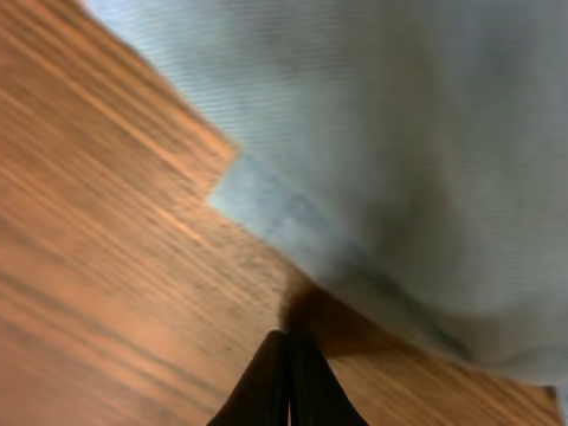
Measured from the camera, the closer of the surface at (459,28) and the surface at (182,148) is the surface at (459,28).
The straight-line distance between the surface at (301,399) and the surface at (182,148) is 5.6 centimetres.
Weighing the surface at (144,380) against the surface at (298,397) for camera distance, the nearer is the surface at (298,397).
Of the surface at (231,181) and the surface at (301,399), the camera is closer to the surface at (301,399).
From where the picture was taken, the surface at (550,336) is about 7.8 centimetres away.
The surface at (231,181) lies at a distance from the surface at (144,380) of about 7.8 centimetres.
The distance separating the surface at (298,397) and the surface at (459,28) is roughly 6.6 centimetres.
